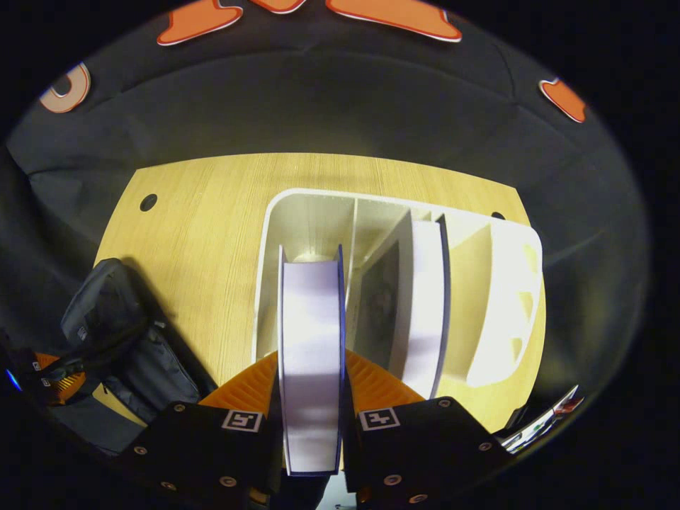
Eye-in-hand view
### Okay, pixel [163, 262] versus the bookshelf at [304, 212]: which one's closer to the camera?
The bookshelf at [304, 212]

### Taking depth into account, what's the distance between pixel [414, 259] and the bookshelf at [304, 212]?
About 148 mm

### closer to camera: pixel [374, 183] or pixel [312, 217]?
Pixel [312, 217]

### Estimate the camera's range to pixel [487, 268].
About 225 mm

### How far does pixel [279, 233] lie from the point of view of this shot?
About 250 mm

